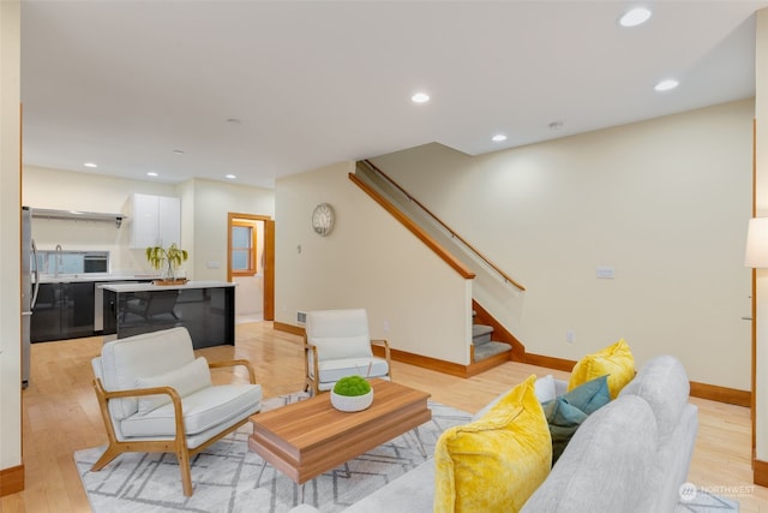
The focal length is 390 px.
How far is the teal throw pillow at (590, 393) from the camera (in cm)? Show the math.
Edges: (566, 401), (607, 376)
Real size: about 19.6 cm
Size in the image = sqrt((607 - 566)^2 + (401 - 376)^2) = 48 px
Distance = focal length * real size / size in the image = 390 * 19.6 / 48 = 159.3 cm
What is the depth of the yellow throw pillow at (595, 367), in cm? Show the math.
Edges: (571, 372), (636, 372)
Real size: about 30.3 cm
Size in the image = 636 - 571 = 65 px
Distance = focal length * real size / size in the image = 390 * 30.3 / 65 = 181.8 cm
